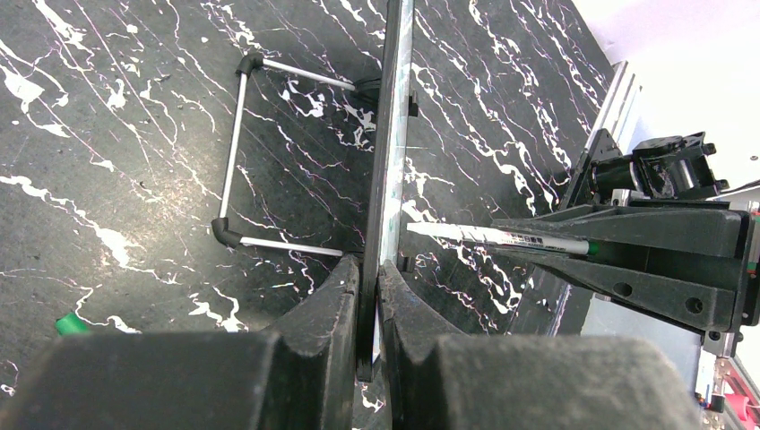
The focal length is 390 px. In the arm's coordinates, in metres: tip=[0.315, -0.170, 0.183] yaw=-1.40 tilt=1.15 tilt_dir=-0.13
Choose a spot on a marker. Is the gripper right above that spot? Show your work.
Marker: pixel (468, 233)
Spot straight below the gripper: (244, 276)
Gap right in the picture ≈ 0.112 m
Gap up in the picture ≈ 0.027 m
Picture right, in the arm's axes = (cos(yaw), sin(yaw)) = (cos(-1.40), sin(-1.40)) = (0.170, -0.985)
Picture up, in the arm's axes = (-sin(yaw), cos(yaw)) = (0.985, 0.170)
Move = gap right * picture right + gap up * picture up = 0.112 * (0.170, -0.985) + 0.027 * (0.985, 0.170) = (0.046, -0.106) m
Goal = tip + move = (0.315, -0.170) + (0.046, -0.106) = (0.361, -0.276) m
Distance to move = sqrt(0.046^2 + (-0.106)^2) = 0.116 m
Lined up (within 0.02 m)? 0.116 >= 0.02, so no
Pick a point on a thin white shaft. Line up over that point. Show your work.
Thin white shaft: pixel (270, 63)
Spot straight below the gripper: (244, 276)
Gap right in the picture ≈ 0.011 m
Gap up in the picture ≈ 0.180 m
Picture right, in the arm's axes = (cos(yaw), sin(yaw)) = (cos(-1.40), sin(-1.40)) = (0.170, -0.985)
Picture up, in the arm's axes = (-sin(yaw), cos(yaw)) = (0.985, 0.170)
Move = gap right * picture right + gap up * picture up = 0.011 * (0.170, -0.985) + 0.180 * (0.985, 0.170) = (0.179, 0.020) m
Goal = tip + move = (0.315, -0.170) + (0.179, 0.020) = (0.494, -0.150) m
Distance to move = sqrt(0.179^2 + 0.020^2) = 0.180 m
Lined up already (within 0.02 m)? 0.180 >= 0.02, so no
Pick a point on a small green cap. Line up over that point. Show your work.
Small green cap: pixel (67, 322)
Spot straight below the gripper: (244, 276)
Gap right in the picture ≈ -0.104 m
Gap up in the picture ≈ -0.030 m
Picture right, in the arm's axes = (cos(yaw), sin(yaw)) = (cos(-1.40), sin(-1.40)) = (0.170, -0.985)
Picture up, in the arm's axes = (-sin(yaw), cos(yaw)) = (0.985, 0.170)
Move = gap right * picture right + gap up * picture up = -0.104 * (0.170, -0.985) + (-0.030) * (0.985, 0.170) = (-0.047, 0.097) m
Goal = tip + move = (0.315, -0.170) + (-0.047, 0.097) = (0.268, -0.073) m
Distance to move = sqrt((-0.047)^2 + 0.097^2) = 0.108 m
Lined up already (within 0.02 m)? 0.108 >= 0.02, so no
